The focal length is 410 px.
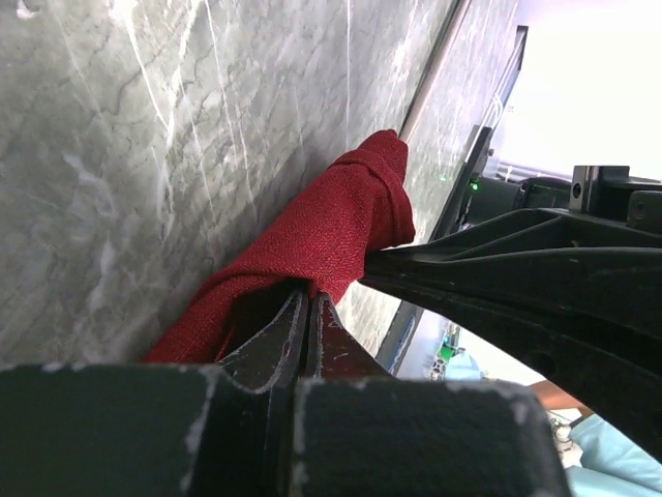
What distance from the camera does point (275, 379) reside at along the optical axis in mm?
70

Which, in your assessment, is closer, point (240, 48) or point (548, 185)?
point (240, 48)

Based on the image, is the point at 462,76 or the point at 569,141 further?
the point at 569,141

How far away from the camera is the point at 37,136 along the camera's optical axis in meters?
0.082

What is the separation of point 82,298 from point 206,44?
7.6cm

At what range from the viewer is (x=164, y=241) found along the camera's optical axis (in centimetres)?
12.0

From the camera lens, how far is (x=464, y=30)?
32.5 centimetres

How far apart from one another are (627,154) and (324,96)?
0.726 m

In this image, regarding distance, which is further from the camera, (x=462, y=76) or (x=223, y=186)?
(x=462, y=76)

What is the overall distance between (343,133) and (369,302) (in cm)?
16.0

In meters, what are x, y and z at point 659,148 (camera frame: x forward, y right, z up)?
(0.648, 0.533, 0.166)

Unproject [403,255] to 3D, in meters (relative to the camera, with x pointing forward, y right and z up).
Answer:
(0.162, 0.030, -0.002)

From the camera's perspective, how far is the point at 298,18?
5.57 inches

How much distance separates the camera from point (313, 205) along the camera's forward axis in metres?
0.148

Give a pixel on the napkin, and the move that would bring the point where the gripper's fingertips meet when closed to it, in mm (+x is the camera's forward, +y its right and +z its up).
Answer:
(331, 233), offset (-4, 7, 24)

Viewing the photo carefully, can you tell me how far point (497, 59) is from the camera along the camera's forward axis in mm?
482

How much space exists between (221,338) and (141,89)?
2.96 inches

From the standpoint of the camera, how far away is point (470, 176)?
495 millimetres
